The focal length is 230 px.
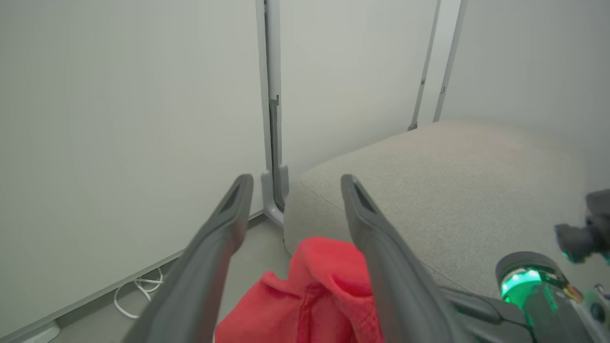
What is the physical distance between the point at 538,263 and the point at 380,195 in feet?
1.14

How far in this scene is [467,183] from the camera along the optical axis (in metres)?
0.52

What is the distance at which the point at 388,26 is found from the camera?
3.374 ft

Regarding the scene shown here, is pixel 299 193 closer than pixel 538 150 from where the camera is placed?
Yes

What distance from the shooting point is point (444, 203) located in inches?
17.93

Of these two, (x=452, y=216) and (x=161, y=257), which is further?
(x=161, y=257)

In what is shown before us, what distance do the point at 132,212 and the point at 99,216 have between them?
0.224ft

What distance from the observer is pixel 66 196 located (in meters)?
0.48

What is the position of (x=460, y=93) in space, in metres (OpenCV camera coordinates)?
(0.897, -0.414, 1.320)

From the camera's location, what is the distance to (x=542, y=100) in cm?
101.6

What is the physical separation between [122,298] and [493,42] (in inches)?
72.28

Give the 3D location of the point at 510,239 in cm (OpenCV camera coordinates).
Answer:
(34.4, 12.6, 37.7)

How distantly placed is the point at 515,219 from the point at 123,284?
96.2 centimetres

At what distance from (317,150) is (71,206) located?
79.1 cm

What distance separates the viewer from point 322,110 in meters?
0.94

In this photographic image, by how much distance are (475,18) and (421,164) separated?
3.526 feet

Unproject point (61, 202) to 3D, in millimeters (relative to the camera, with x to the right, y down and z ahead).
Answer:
(-534, 82, 480)

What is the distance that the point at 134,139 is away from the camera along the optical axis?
1.774 ft

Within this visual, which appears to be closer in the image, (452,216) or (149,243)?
(452,216)

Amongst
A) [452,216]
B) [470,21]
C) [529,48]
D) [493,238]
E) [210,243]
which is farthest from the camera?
[470,21]

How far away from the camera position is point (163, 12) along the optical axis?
49.8cm

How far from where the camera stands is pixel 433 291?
55 millimetres

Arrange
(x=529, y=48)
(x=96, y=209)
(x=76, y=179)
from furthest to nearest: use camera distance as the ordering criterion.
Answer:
(x=529, y=48)
(x=96, y=209)
(x=76, y=179)
